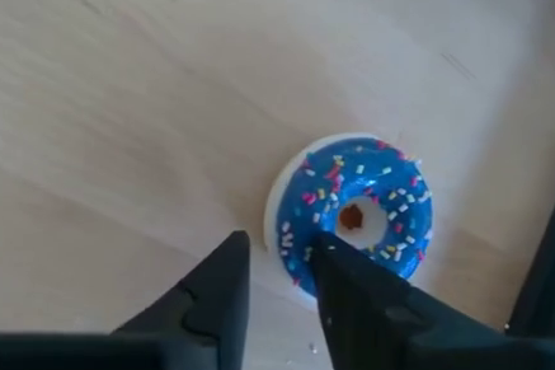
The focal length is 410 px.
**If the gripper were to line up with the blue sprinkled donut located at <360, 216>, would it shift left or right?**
right

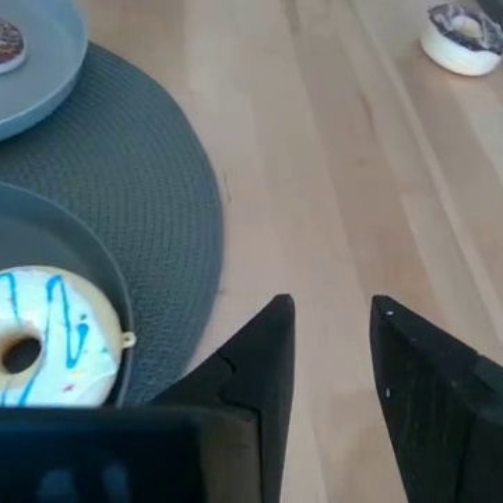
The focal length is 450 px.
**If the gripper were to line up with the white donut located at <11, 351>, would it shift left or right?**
left

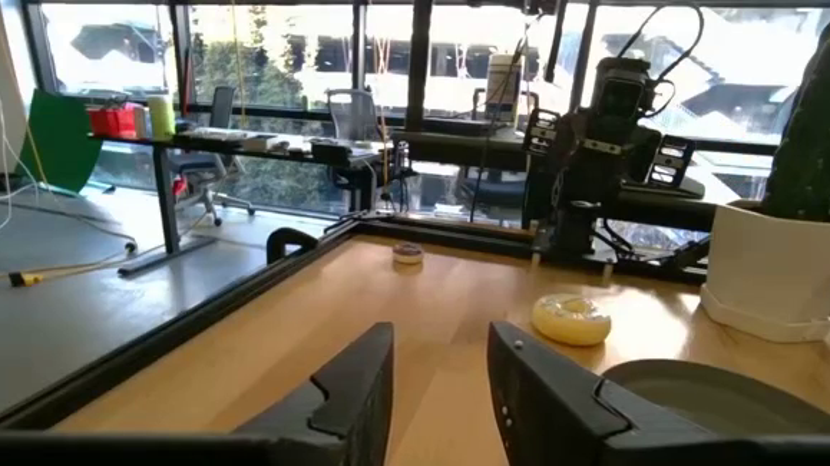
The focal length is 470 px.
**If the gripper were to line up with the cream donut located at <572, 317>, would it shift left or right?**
right

